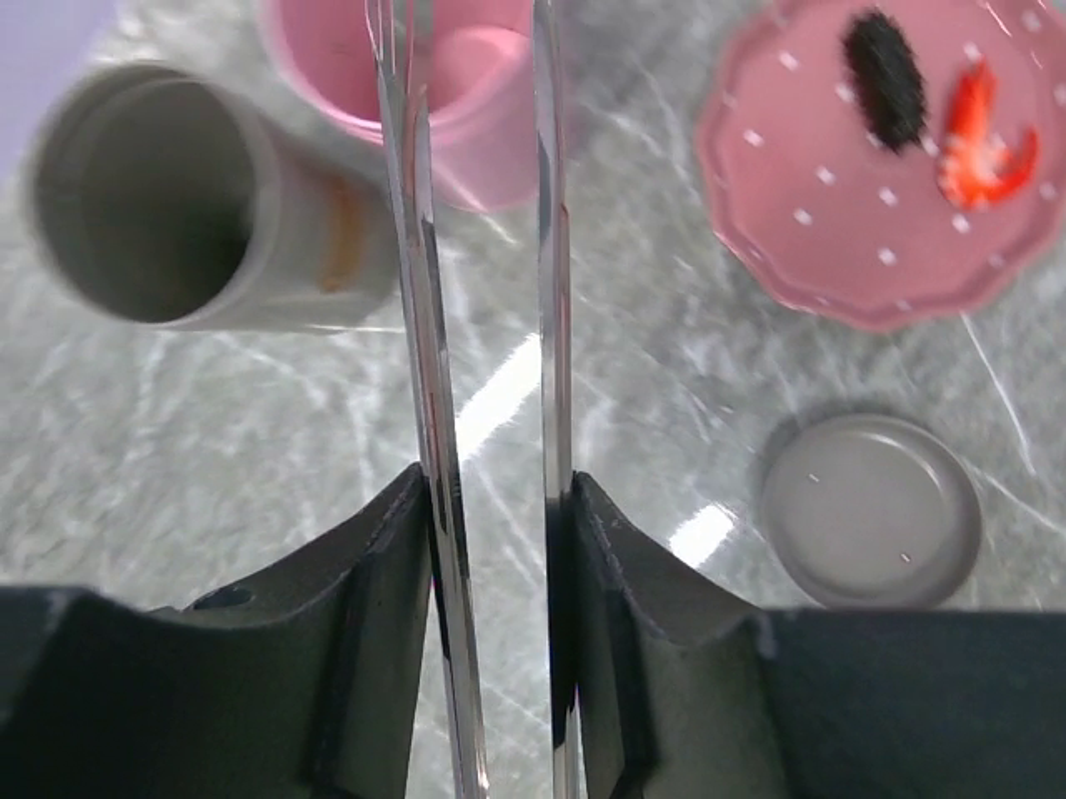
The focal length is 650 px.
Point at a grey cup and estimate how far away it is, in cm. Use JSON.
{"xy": [184, 217], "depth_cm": 33.9}
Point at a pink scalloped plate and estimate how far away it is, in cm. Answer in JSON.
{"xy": [845, 228], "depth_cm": 35.8}
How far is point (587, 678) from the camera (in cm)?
9.8
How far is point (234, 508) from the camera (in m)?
0.430
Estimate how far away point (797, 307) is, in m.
0.352
